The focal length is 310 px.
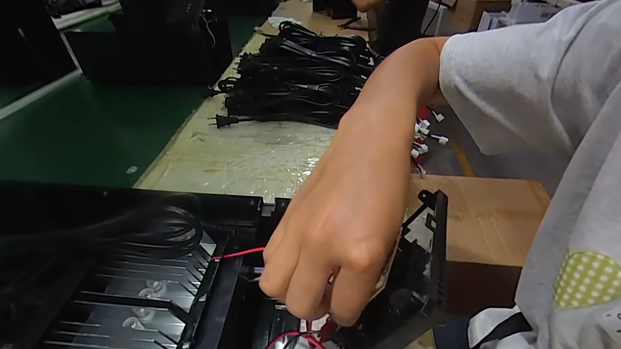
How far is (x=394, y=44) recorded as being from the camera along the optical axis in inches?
52.41

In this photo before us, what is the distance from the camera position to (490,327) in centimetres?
43.7

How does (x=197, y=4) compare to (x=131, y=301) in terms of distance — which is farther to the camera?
(x=197, y=4)

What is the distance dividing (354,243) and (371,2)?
1187 millimetres

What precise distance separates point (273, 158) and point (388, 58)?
26.1 cm

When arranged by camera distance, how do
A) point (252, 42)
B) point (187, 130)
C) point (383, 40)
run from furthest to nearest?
point (383, 40), point (252, 42), point (187, 130)

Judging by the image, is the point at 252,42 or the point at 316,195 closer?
the point at 316,195

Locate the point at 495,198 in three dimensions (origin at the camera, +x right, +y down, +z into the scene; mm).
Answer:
(529, 68, 873)

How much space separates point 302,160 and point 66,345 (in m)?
0.389

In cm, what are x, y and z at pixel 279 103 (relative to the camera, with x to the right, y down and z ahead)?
(-6.2, -14.2, 61.1)

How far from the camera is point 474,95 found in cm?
30.8

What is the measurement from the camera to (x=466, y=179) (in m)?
0.932

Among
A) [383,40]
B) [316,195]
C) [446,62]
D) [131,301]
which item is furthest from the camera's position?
[383,40]

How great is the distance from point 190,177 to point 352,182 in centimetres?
37.8

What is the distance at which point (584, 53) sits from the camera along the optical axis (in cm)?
23.1

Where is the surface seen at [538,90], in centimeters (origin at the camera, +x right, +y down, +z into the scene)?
(19.2, -7.1, 25.8)

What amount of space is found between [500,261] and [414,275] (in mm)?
584

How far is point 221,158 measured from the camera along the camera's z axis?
1.753ft

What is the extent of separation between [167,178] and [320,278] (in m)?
0.389

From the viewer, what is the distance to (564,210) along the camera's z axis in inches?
10.79

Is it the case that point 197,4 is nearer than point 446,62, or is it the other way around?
point 446,62

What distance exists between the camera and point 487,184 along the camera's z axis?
0.917 m

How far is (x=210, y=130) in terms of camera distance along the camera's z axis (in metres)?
0.601
